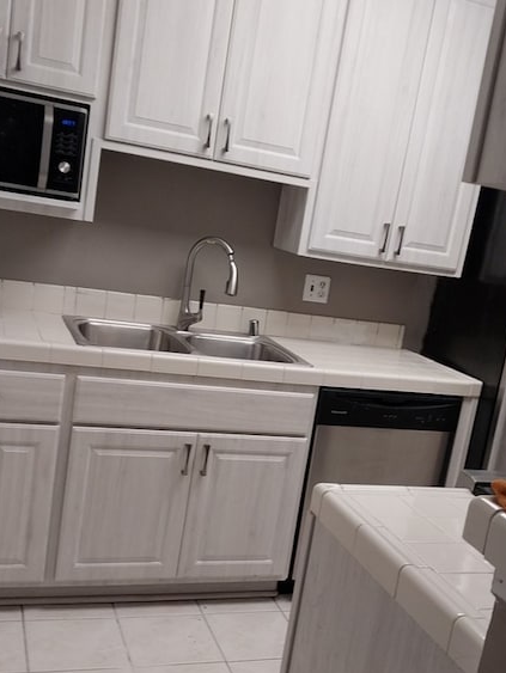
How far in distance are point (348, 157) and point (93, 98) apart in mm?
954

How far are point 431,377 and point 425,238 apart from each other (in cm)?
58

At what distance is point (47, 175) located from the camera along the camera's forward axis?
2.59 m

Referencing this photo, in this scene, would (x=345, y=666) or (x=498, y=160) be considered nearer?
(x=498, y=160)

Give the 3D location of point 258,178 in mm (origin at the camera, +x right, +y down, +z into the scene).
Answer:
(25, -606, 2972)

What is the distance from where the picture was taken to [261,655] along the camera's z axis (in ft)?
8.21

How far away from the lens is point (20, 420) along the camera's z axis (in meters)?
2.45

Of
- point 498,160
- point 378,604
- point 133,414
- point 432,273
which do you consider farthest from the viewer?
point 432,273

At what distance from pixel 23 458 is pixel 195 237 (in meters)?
1.16

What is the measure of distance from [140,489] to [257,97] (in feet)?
4.77

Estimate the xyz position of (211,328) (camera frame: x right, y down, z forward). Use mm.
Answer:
(-174, -33, 3217)

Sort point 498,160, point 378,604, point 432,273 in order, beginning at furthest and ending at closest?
point 432,273
point 378,604
point 498,160

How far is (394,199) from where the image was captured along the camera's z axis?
301cm

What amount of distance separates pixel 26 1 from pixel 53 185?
57 cm

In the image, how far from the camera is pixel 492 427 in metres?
2.86

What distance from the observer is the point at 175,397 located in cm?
258

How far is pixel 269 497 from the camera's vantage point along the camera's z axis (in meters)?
2.75

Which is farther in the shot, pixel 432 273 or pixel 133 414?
pixel 432 273

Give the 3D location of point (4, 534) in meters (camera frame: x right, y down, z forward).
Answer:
(-0.81, 0.65, 2.50)

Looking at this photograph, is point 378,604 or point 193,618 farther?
point 193,618

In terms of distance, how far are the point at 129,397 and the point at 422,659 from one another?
63.3 inches

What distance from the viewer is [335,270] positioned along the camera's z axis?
3.36 meters

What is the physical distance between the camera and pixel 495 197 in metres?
3.09
